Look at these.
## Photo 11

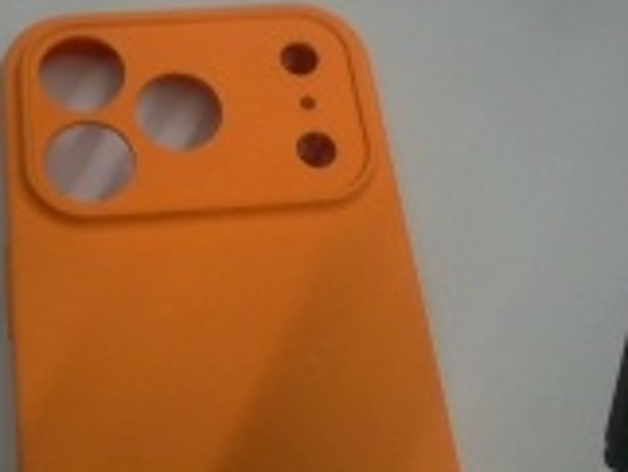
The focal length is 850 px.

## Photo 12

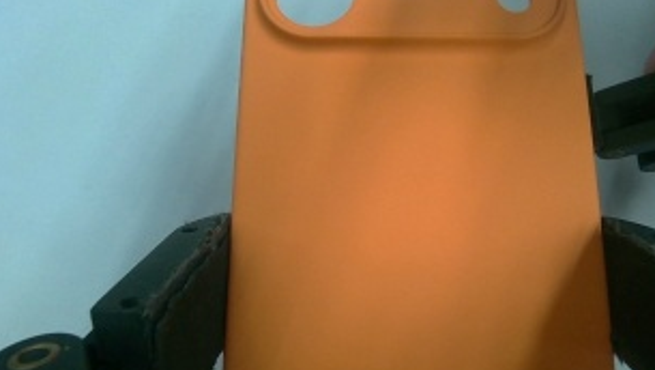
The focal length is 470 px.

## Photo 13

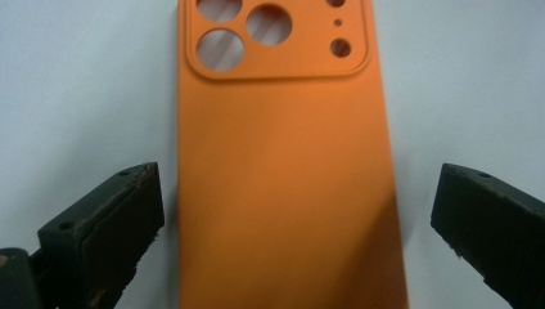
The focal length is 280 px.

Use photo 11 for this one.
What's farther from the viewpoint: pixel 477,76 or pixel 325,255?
pixel 477,76
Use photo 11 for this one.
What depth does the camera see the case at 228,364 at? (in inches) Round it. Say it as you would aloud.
six inches
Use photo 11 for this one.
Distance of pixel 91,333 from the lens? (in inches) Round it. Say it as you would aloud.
six inches
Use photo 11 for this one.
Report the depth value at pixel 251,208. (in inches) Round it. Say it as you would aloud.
six inches
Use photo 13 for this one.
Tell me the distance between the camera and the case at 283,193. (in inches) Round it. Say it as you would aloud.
four inches
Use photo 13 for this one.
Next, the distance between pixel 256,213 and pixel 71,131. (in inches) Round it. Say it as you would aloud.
three inches
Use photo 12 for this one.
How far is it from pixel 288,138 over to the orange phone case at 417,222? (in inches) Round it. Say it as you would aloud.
one inch
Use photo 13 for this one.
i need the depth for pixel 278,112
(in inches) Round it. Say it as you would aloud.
four inches
